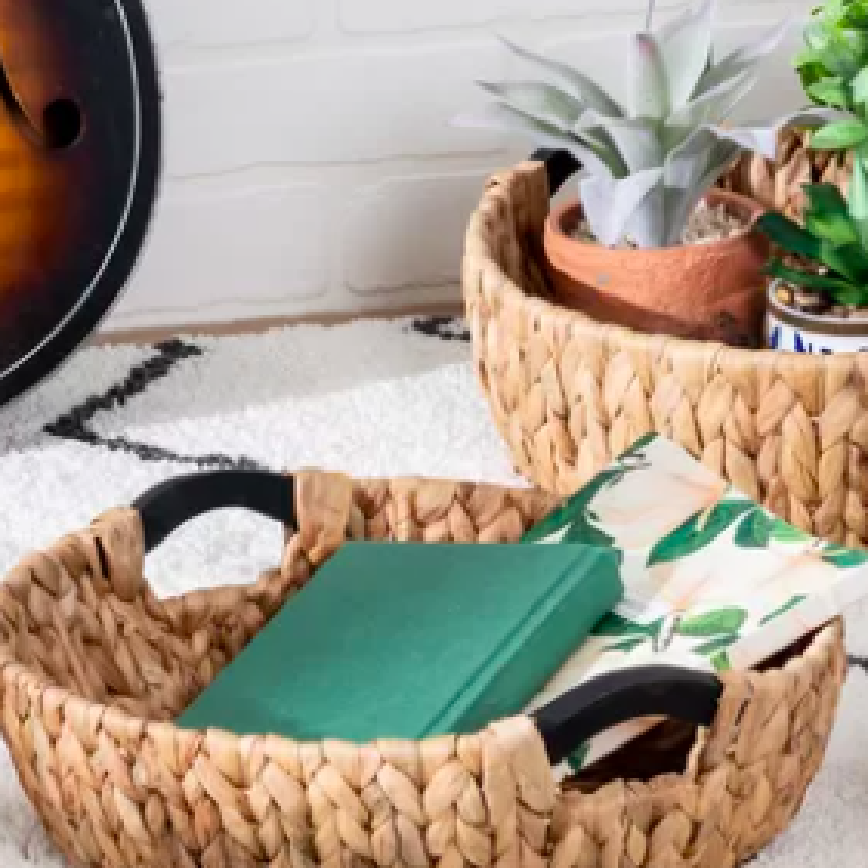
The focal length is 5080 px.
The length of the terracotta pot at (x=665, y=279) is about 12 cm.
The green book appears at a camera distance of 218 cm.
